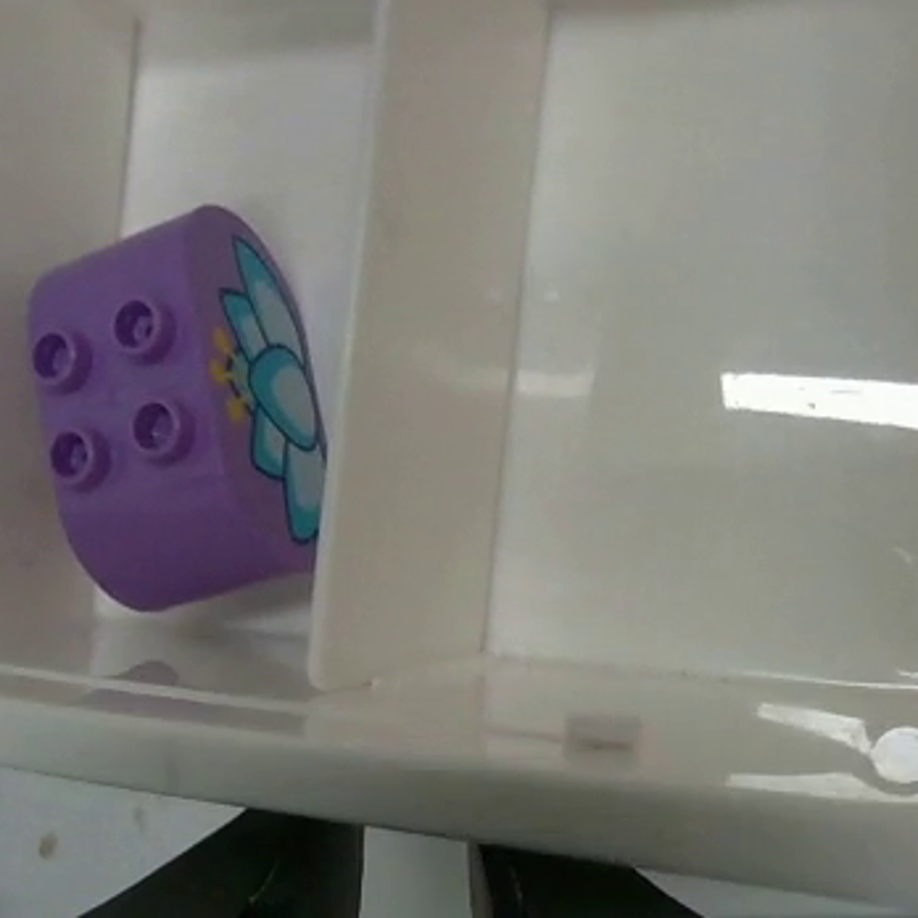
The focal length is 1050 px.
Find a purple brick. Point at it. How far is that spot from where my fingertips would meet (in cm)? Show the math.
Where the fingertips would meet: pixel (414, 744), depth: about 14.9 cm
Purple brick: pixel (185, 455), depth: about 16.0 cm
Forward = object depth - fingertip depth = 16.0 - 14.9 = 1.1 cm
Right of the fingertips: about -3.5 cm
Down from the fingertips: about -4.3 cm
Distance = sqrt(forward^2 + right^2 + down^2) = sqrt(1.1^2 + (-3.5)^2 + (-4.3)^2) = 5.7 cm
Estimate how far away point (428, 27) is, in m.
0.150
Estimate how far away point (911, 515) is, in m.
0.165
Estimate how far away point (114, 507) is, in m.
0.164
